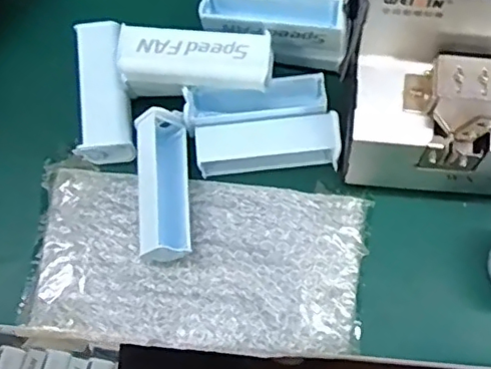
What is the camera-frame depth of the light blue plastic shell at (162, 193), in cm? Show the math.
Opposite edges: (159, 107), (165, 262)
Actual size parallel to the image plane ≈ 10.7 cm
Size in the image = sqrt((165 - 159)^2 + (262 - 107)^2) = 155 px
Focal length ≈ 560 px
Distance = focal length * actual size / size in the image = 560 * 10.7 / 155 = 38.7 cm
